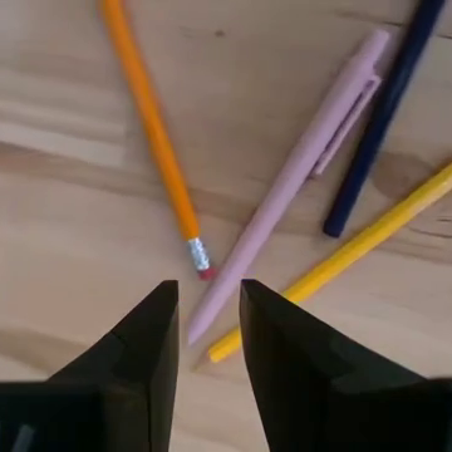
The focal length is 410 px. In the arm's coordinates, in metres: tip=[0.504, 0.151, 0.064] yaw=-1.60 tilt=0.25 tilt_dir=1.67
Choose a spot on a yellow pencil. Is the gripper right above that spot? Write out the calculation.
Yellow pencil: at (362, 244)
Going straight down, the gripper lands at: (238, 217)
Error right in the image ≈ 0.048 m
Error up in the image ≈ -0.007 m
Image right, in the arm's axes = (cos(yaw), sin(yaw)) = (cos(-1.60), sin(-1.60)) = (-0.029, -1.000)
Image up, in the arm's axes = (-sin(yaw), cos(yaw)) = (1.000, -0.029)
Move = error right × image right + error up × image up = 0.048 × (-0.029, -1.000) + (-0.007) × (1.000, -0.029) = (-0.008, -0.048) m
Target = tip + move = (0.504, 0.151) + (-0.008, -0.048) = (0.496, 0.103) m
Length of the move = √((-0.008)² + (-0.048)²) = 0.049 m
Lined up (within 0.02 m)? 0.049 ≥ 0.02, so no
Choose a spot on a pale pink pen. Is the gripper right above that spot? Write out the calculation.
Pale pink pen: at (357, 83)
Going straight down, the gripper lands at: (238, 217)
Error right in the image ≈ 0.038 m
Error up in the image ≈ 0.051 m
Image right, in the arm's axes = (cos(yaw), sin(yaw)) = (cos(-1.60), sin(-1.60)) = (-0.029, -1.000)
Image up, in the arm's axes = (-sin(yaw), cos(yaw)) = (1.000, -0.029)
Move = error right × image right + error up × image up = 0.038 × (-0.029, -1.000) + 0.051 × (1.000, -0.029) = (0.050, -0.039) m
Target = tip + move = (0.504, 0.151) + (0.050, -0.039) = (0.554, 0.112) m
Length of the move = √(0.050² + (-0.039)²) = 0.063 m
Lined up (within 0.02 m)? 0.063 ≥ 0.02, so no
